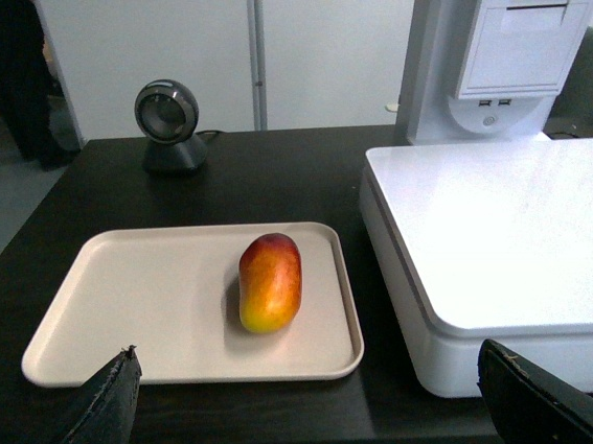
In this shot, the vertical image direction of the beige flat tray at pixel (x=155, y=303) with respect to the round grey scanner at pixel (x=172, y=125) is down.
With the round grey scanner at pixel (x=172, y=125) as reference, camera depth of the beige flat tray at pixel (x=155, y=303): closer.
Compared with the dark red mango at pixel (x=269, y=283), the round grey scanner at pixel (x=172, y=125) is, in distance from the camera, farther.
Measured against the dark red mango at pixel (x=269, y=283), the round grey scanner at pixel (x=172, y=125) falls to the left in the image.
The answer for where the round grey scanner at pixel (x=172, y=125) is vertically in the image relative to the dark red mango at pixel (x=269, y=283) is up.
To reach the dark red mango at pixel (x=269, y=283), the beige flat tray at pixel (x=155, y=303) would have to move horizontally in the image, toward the right.
